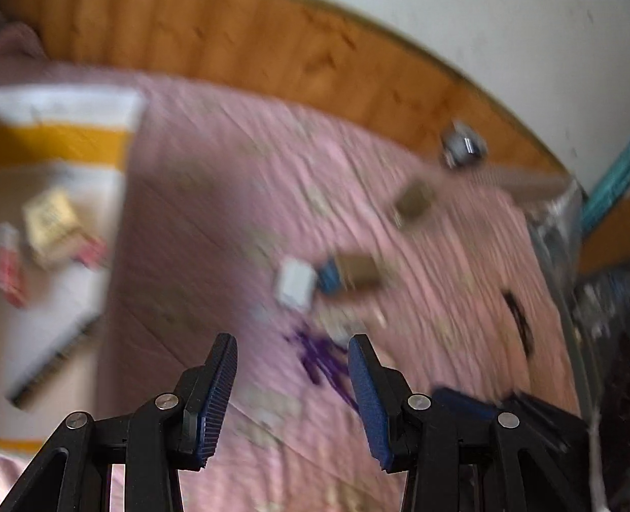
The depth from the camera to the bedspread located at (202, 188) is 359 millimeters.
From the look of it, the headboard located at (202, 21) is 406 millimeters from the camera.
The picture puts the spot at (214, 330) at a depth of 272 millimeters.
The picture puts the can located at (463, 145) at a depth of 365 millimeters.
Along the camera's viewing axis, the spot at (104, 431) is 61 millimeters out.
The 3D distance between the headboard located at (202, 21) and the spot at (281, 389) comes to 573 millimeters.
